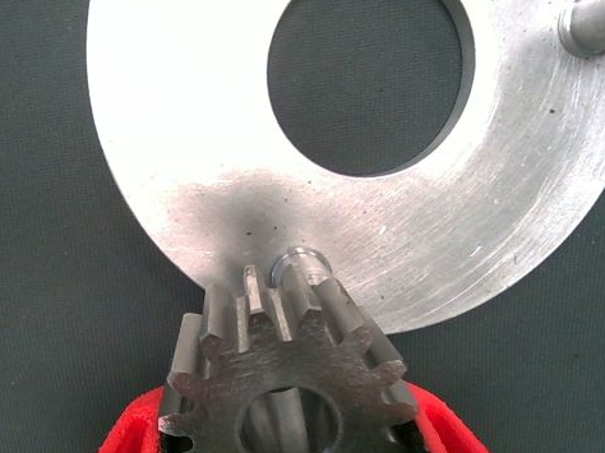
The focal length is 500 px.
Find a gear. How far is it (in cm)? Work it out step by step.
Position in the image: (289, 397)
Opposite edges: (171, 370), (391, 426)
Apparent span = sqrt((391 - 171)^2 + (426 - 370)^2) = 227 px
Real span: about 3.6 cm
Distance from the camera = focal length * real span / apparent span = 500 * 3.6 / 227 = 7.9 cm
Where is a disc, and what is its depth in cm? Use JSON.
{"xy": [425, 239], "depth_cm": 12.9}
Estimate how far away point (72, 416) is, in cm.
14.9
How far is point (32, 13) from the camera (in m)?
0.119
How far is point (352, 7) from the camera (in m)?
0.119
